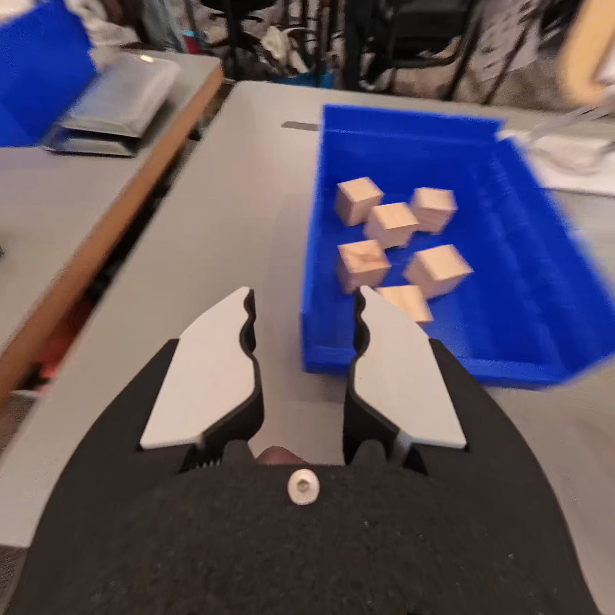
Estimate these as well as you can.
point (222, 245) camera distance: 12.4 inches.
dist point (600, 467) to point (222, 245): 16.5 inches.
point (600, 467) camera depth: 8.5 inches.
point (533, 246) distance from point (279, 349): 10.0 inches.
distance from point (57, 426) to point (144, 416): 8.8 inches.
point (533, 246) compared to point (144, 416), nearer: Point (144, 416).
